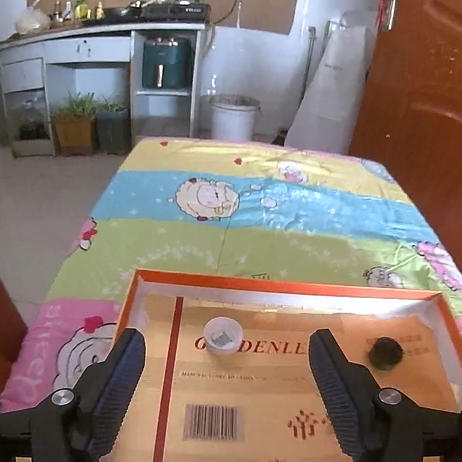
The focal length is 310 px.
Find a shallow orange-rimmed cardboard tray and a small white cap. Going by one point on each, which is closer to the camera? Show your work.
Shallow orange-rimmed cardboard tray: pixel (286, 286), depth ≈ 26.5 cm
Small white cap: pixel (221, 336), depth ≈ 24.0 cm
Comparison: 24.0 < 26.5
Answer: small white cap
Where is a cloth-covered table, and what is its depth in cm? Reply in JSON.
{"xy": [260, 209], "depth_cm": 40.1}
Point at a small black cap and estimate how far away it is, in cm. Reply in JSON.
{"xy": [385, 352], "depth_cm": 23.6}
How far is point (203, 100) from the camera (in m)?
1.665
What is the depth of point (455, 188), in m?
0.580
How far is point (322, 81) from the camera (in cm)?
128.1
